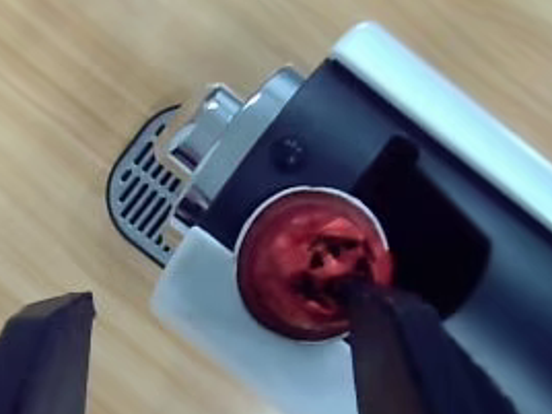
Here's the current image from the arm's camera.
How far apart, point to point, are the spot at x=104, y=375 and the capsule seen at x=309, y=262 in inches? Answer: 9.7
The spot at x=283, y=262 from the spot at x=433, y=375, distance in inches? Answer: 2.3
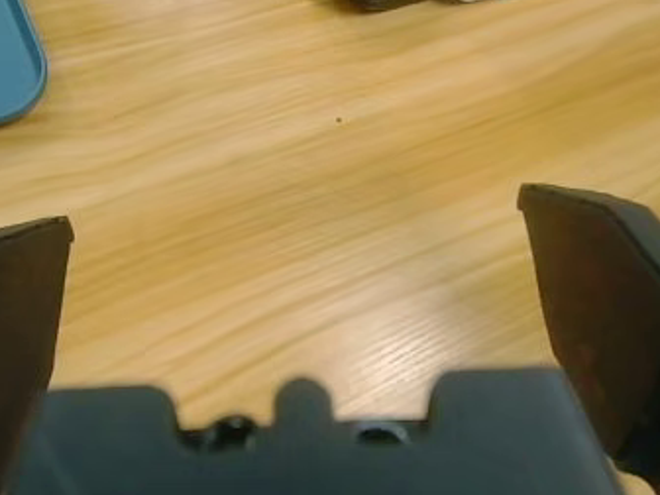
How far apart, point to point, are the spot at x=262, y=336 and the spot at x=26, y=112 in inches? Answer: 7.4
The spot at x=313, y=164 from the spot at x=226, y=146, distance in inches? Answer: 2.2
